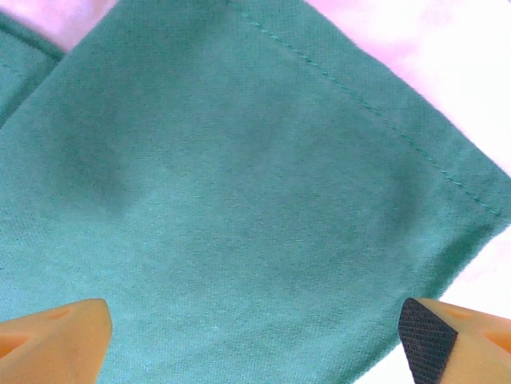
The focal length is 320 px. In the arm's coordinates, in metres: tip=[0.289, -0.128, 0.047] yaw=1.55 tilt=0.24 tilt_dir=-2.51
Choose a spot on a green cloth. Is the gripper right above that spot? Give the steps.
Green cloth: at (217, 170)
Where the gripper would land: (270, 258)
Error right in the picture ~ -0.022 m
Error up in the picture ~ 0.037 m
Picture right, in the arm's axes = (cos(yaw), sin(yaw)) = (cos(1.55), sin(1.55)) = (0.021, 1.000)
Picture up, in the arm's axes = (-sin(yaw), cos(yaw)) = (-1.000, 0.021)
Move = error right * picture right + error up * picture up = -0.022 * (0.021, 1.000) + 0.037 * (-1.000, 0.021) = (-0.037, -0.021) m
Target = tip + move = (0.289, -0.128) + (-0.037, -0.021) = (0.252, -0.149) m
Length of the move = sqrt((-0.037)**2 + (-0.021)**2) = 0.043 m
Lined up (within 0.02 m)? 0.043 >= 0.02, so no
